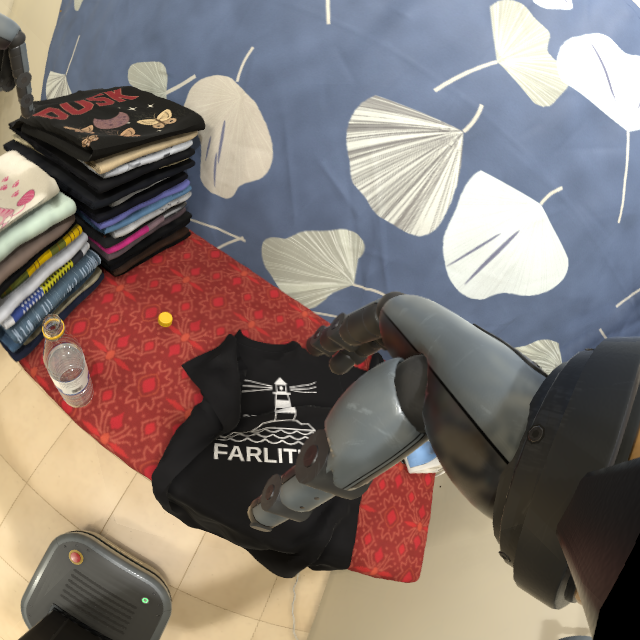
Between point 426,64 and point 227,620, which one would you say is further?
point 227,620

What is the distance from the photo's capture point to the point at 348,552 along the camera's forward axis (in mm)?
460

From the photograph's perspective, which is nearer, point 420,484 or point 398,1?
point 398,1

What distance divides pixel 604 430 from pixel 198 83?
882mm

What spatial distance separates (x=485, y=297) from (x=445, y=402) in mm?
757

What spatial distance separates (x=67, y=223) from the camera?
0.379m

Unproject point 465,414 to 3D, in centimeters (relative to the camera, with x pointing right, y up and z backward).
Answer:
(3.3, -2.1, -6.0)

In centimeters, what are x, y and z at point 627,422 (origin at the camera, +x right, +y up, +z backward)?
(4.9, -1.6, -2.8)

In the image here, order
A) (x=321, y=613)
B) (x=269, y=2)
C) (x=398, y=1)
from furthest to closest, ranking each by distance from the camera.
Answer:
(x=321, y=613)
(x=269, y=2)
(x=398, y=1)

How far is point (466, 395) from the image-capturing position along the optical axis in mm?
62

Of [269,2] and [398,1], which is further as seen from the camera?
[269,2]

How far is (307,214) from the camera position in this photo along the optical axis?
0.712m

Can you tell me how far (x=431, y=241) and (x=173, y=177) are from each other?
0.625 m

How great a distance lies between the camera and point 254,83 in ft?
1.743

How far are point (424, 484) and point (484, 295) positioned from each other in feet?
1.671

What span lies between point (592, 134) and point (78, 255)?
109.4cm

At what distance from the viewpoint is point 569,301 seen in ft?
1.997

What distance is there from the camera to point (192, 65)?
1.709 feet

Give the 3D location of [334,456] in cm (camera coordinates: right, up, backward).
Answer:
(0.5, -4.5, -9.2)

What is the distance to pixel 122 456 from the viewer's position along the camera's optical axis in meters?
0.388

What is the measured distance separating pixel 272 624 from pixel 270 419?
105.3 cm

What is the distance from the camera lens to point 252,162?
66.3 cm

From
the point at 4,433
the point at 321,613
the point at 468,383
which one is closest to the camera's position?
the point at 468,383
